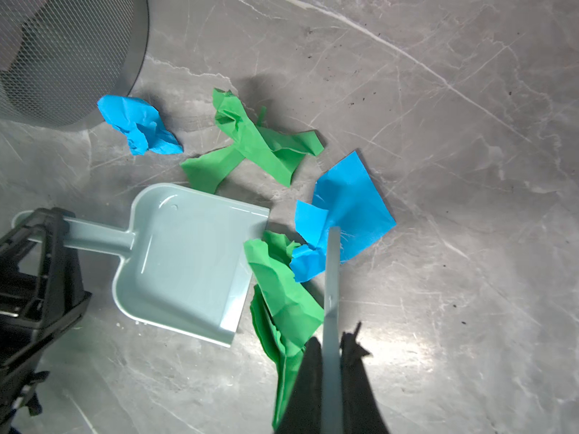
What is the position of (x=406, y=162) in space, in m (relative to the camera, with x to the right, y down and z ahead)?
(0.100, -0.044, 0.194)

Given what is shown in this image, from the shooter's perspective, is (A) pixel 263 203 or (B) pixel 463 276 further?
(A) pixel 263 203

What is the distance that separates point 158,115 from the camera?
0.28 meters

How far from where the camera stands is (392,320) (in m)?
0.20

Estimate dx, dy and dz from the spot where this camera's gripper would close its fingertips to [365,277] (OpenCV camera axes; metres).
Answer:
(0.054, 0.002, 0.113)

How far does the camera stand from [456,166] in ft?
0.59

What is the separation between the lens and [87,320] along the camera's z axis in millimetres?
327

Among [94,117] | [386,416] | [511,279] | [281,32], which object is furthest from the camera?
[94,117]

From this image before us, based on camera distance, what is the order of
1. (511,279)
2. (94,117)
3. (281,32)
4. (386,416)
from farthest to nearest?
(94,117) → (281,32) → (386,416) → (511,279)

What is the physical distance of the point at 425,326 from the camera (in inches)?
7.46

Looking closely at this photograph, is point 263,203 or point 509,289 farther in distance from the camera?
point 263,203

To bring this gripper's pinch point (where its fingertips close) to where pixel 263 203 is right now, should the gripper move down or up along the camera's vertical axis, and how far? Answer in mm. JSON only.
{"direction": "up", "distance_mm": 61}

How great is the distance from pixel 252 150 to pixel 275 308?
13.7cm

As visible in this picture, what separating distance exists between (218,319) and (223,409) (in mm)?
84

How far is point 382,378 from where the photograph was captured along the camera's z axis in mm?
203

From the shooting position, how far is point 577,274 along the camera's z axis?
5.91 inches

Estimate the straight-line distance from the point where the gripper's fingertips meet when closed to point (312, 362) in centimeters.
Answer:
2.0

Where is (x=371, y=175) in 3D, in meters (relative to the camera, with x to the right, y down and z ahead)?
(0.073, -0.034, 0.205)

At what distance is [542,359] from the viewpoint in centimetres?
15.9

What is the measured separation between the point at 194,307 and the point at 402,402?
0.685 ft

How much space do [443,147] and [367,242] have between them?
0.10 meters

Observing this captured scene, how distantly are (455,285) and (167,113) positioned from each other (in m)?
0.33

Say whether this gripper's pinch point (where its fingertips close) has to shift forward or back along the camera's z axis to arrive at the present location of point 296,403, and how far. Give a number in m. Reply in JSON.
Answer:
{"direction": "back", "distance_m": 0.030}

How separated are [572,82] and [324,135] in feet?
0.63

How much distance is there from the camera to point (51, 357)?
0.35 metres

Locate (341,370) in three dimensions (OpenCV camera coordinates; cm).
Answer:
(1.7, 4.5, 7.6)

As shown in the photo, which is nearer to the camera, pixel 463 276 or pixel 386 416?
pixel 463 276
